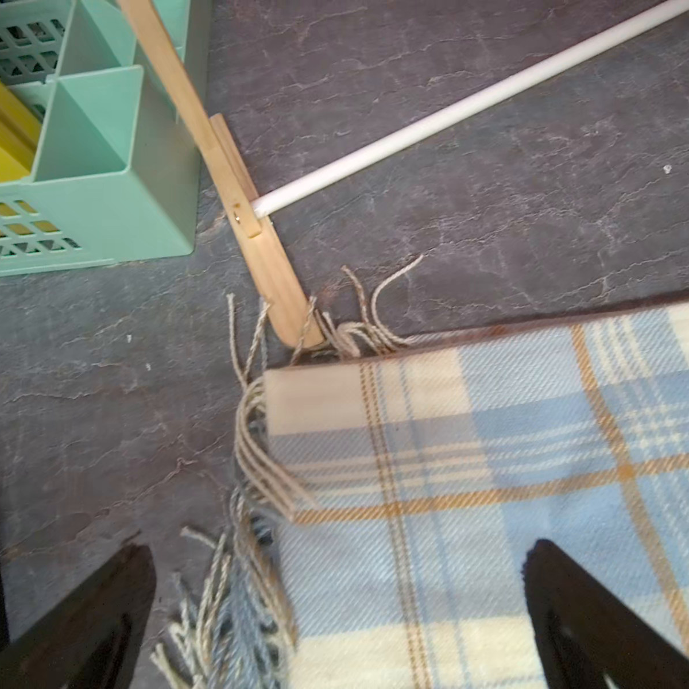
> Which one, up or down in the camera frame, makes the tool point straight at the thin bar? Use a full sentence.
In my own camera frame, to point at the thin bar I have to go up.
